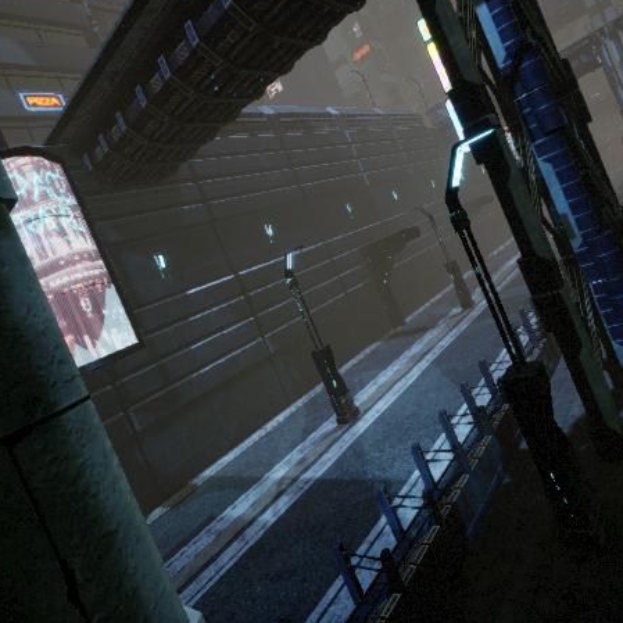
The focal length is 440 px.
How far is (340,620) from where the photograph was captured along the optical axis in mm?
6948

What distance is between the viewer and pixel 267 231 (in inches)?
802

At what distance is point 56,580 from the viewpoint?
5.89ft

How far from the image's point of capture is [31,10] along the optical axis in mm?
24664

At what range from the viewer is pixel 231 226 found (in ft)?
62.4

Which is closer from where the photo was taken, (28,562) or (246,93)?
(28,562)

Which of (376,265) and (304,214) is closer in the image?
(304,214)

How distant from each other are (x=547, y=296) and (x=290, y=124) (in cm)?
2008

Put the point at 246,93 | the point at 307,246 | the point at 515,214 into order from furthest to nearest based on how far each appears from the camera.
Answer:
the point at 307,246 > the point at 246,93 > the point at 515,214

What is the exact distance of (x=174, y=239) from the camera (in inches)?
671

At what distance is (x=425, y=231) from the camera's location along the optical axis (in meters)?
30.2

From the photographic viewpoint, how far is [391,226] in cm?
2739

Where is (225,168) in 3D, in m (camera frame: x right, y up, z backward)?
(-3.73, 6.34, -19.23)

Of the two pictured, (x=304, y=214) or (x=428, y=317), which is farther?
(x=428, y=317)

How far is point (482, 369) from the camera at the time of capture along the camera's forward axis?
10.7 meters

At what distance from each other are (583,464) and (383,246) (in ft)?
55.8

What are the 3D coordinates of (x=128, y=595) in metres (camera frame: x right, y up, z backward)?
(-0.73, -1.13, -1.95)

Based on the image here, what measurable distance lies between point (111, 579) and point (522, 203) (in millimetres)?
6898

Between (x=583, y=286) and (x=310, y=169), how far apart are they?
56.2 ft

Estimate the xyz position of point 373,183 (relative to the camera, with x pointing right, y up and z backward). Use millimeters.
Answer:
(4003, 8144, -27221)

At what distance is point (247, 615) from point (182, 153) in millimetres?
12694

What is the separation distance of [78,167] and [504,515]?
15650 mm

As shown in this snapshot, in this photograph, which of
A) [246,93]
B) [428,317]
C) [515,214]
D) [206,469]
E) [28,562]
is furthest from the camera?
[428,317]
